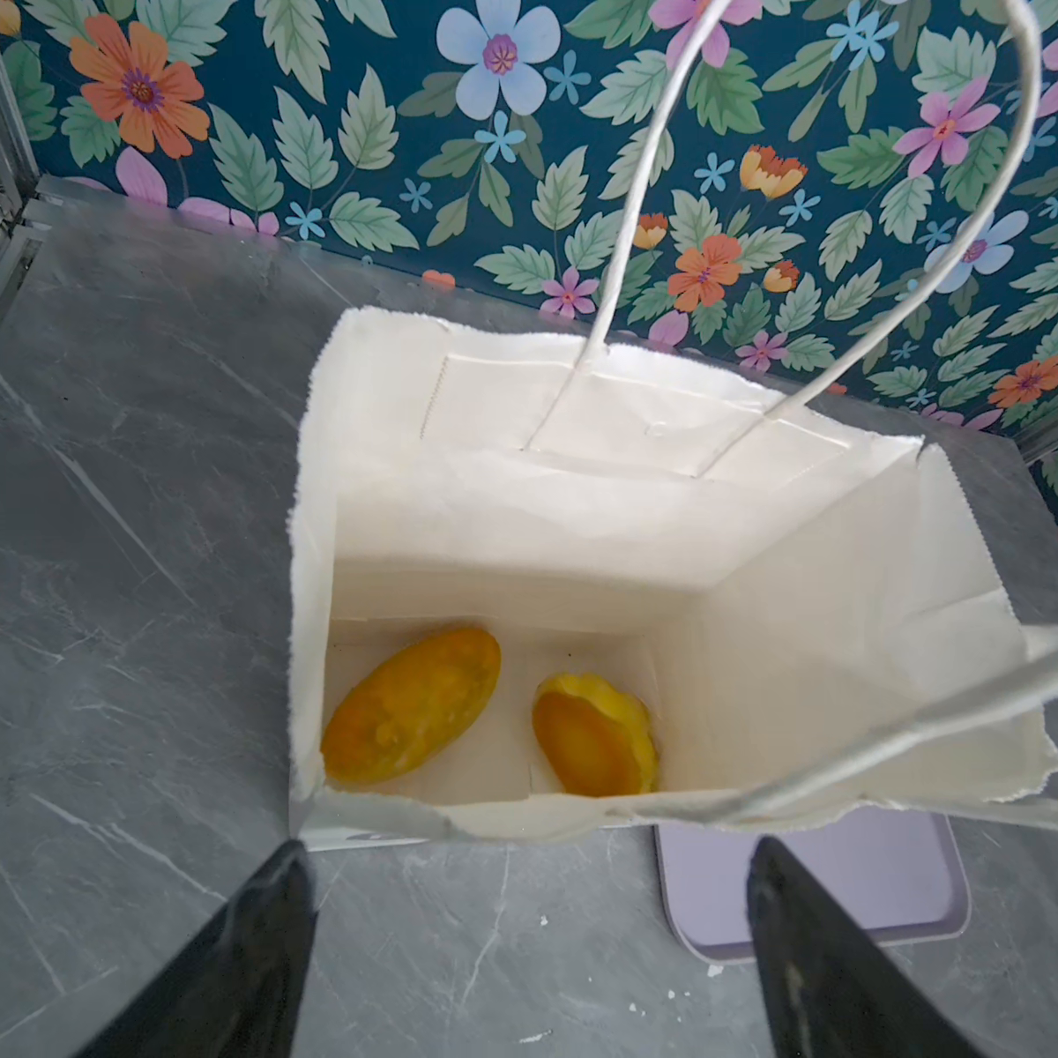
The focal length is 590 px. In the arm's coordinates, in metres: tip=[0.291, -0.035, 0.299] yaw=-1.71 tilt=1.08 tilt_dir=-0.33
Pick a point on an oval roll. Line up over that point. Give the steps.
Oval roll: pixel (411, 706)
Where the gripper would land: (350, 929)
Error right in the picture ≈ 0.012 m
Error up in the picture ≈ 0.098 m
Picture right, in the arm's axes = (cos(yaw), sin(yaw)) = (cos(-1.71), sin(-1.71)) = (-0.139, -0.990)
Picture up, in the arm's axes = (-sin(yaw), cos(yaw)) = (0.990, -0.139)
Move = error right × picture right + error up × picture up = 0.012 × (-0.139, -0.990) + 0.098 × (0.990, -0.139) = (0.095, -0.026) m
Target = tip + move = (0.291, -0.035) + (0.095, -0.026) = (0.386, -0.061) m
Length of the move = √(0.095² + (-0.026)²) = 0.098 m
Already lined up (within 0.02 m)? 0.098 ≥ 0.02, so no
